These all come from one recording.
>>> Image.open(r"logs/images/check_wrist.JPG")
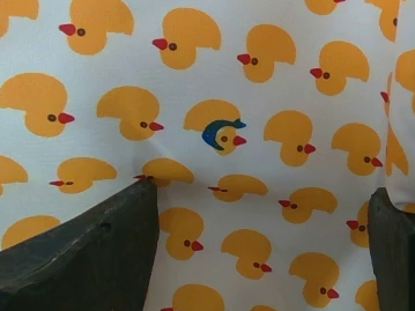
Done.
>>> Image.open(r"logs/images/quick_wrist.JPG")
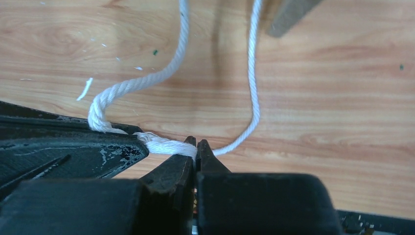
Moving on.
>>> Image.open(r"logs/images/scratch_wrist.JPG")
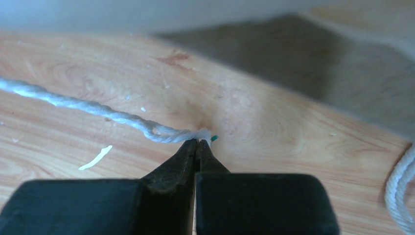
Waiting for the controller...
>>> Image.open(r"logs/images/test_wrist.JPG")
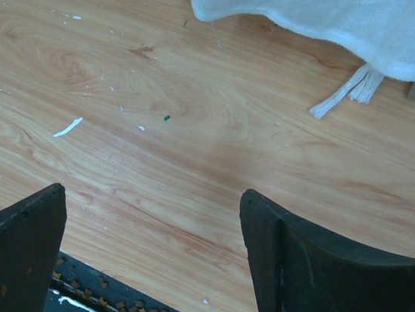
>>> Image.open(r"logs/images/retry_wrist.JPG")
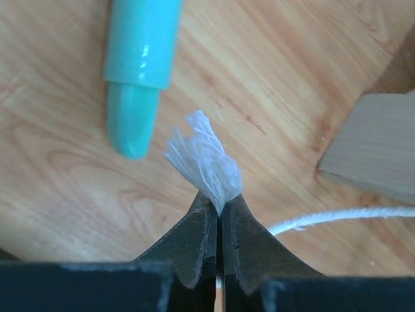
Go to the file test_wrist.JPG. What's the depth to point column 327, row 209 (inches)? 11.4 inches
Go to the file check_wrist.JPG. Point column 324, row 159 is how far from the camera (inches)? 5.3 inches
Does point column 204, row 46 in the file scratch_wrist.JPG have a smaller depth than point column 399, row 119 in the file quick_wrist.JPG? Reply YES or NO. YES
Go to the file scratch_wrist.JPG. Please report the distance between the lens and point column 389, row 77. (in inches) 6.3 inches
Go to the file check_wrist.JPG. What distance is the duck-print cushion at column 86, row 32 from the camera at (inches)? 5.0 inches
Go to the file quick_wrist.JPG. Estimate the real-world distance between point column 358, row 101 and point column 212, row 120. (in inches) 5.7 inches
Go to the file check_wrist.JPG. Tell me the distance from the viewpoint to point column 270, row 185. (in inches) 5.5 inches
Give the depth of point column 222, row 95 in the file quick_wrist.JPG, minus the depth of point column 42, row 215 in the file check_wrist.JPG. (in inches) 3.1 inches
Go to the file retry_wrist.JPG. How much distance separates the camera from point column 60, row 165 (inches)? 7.8 inches
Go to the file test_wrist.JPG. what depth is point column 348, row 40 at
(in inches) 7.8 inches
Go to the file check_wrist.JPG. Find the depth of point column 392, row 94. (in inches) 4.4 inches
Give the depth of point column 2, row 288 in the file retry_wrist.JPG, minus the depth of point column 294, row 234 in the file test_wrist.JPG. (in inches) -2.3 inches
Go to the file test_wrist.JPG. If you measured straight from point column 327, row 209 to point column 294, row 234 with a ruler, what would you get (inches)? 8.4 inches
